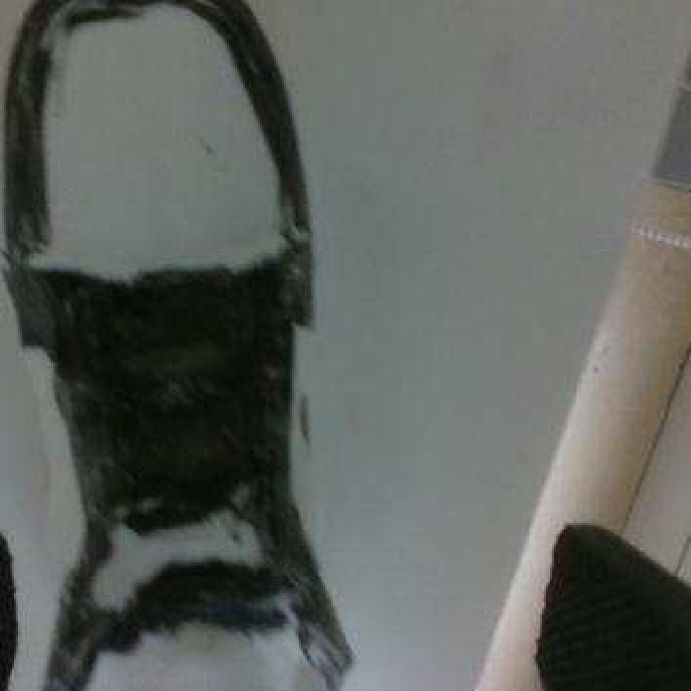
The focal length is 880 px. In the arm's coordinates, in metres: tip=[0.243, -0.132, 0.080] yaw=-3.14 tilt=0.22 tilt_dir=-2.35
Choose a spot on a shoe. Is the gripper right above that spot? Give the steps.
Shoe: at (167, 372)
Spot straight below the gripper: (265, 570)
Gap right in the image: about -0.013 m
Gap up in the image: about 0.027 m
Image right, in the arm's axes = (cos(yaw), sin(yaw)) = (cos(-3.14), sin(-3.14)) = (-1.000, -0.002)
Image up, in the arm's axes = (-sin(yaw), cos(yaw)) = (0.002, -1.000)
Move = gap right * image right + gap up * image up = -0.013 * (-1.000, -0.002) + 0.027 * (0.002, -1.000) = (0.013, -0.027) m
New position = tip + move = (0.243, -0.132) + (0.013, -0.027) = (0.256, -0.159) m
Distance to move = sqrt(0.013^2 + (-0.027)^2) = 0.030 m
Lined up (within 0.02 m)? 0.030 >= 0.02, so no
